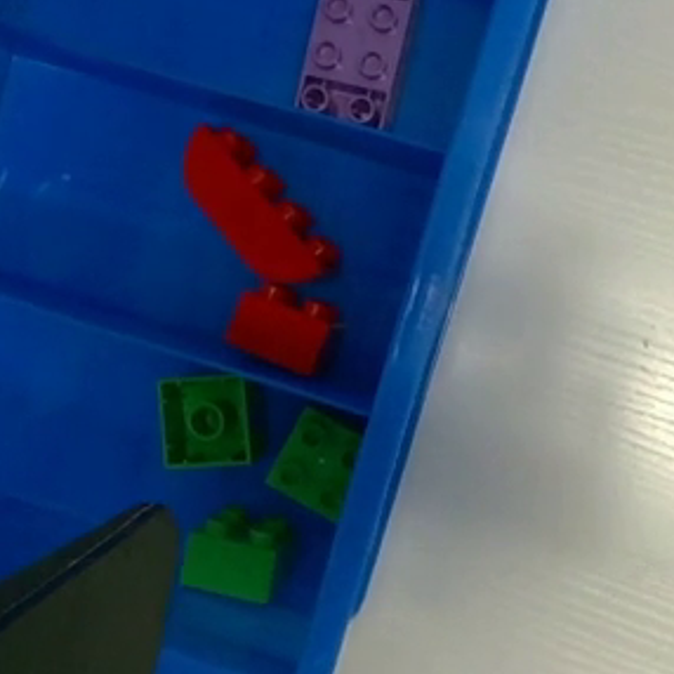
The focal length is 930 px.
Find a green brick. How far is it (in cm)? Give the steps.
Position in the image: (314, 470)
Edges: (299, 503), (341, 424)
Size in the image = √((341 - 299)² + (503 - 424)²) = 89 px
Physical size ≈ 3.1 cm
Distance from the camera = focal length × physical size / size in the image = 930 × 3.1 / 89 = 32.4 cm
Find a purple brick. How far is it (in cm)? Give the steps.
Position in the image: (366, 10)
Edges: (314, 22), (408, 44)
Size in the image = √((408 - 314)² + (44 - 22)²) = 97 px
Physical size ≈ 3.3 cm
Distance from the camera = focal length × physical size / size in the image = 930 × 3.3 / 97 = 31.6 cm
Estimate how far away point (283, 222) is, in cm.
30.7
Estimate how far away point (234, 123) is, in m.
0.334
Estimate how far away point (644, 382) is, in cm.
33.7
